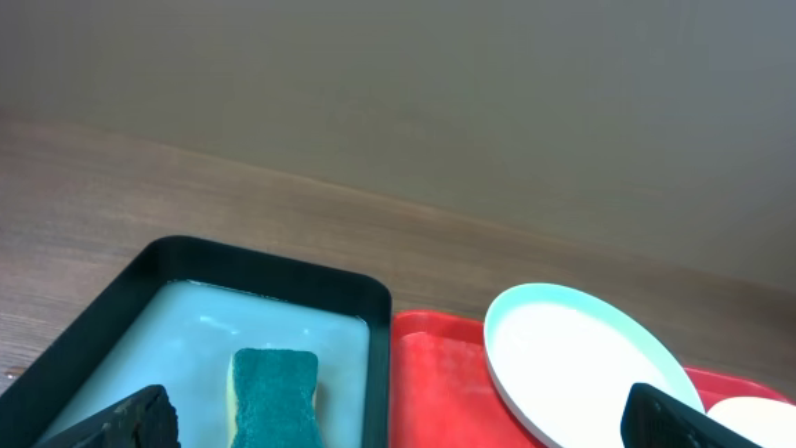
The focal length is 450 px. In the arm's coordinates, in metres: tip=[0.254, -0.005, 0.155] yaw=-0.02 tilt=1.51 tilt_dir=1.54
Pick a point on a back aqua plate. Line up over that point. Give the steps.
Back aqua plate: at (586, 367)
Going straight down, the gripper lands: below the image
Offset right in the image ≈ 0.216 m
Offset up in the image ≈ 0.229 m
Image right, in the arm's axes = (cos(yaw), sin(yaw)) = (cos(-0.02), sin(-0.02)) = (1.000, -0.020)
Image up, in the arm's axes = (-sin(yaw), cos(yaw)) = (0.020, 1.000)
Move = offset right * image right + offset up * image up = 0.216 * (1.000, -0.020) + 0.229 * (0.020, 1.000) = (0.221, 0.225) m
Goal = tip + move = (0.254, -0.005) + (0.221, 0.225) = (0.475, 0.220) m
Length of the move = sqrt(0.221^2 + 0.225^2) = 0.315 m
Lined up to begin with (within 0.02 m)? 0.315 >= 0.02, so no
